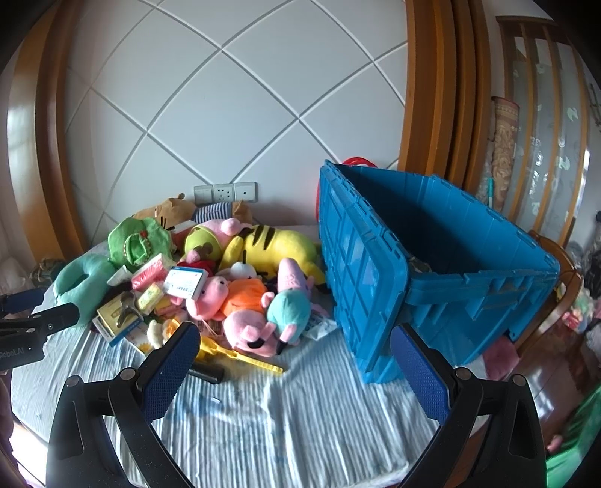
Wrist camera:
Which of the spot at pixel x=366, y=327 and the spot at pixel x=127, y=272 is at the front, depth-wise? Reply in plain English.

The spot at pixel x=366, y=327.

In this photo, does the spot at pixel x=350, y=123 lie less than 17 inches from the point the shot was taken from? Reply YES or NO.

NO

How far away from the viewer does the spot at pixel x=452, y=305 sit? In inches, please. Reply in plain English.

The spot at pixel x=452, y=305 sits about 9 inches away.

Please determine how far apart the spot at pixel x=350, y=123 and the spot at pixel x=366, y=327 are. In inches, please. Reply in plain English.

Straight line: 32 inches.

What is the depth value of the spot at pixel x=180, y=430? In inches, please. Reply in plain English.

The camera is 11 inches from the spot at pixel x=180, y=430.

Report the depth value at the spot at pixel x=165, y=128. In inches, please. Reply in plain English.

The spot at pixel x=165, y=128 sits about 27 inches away.

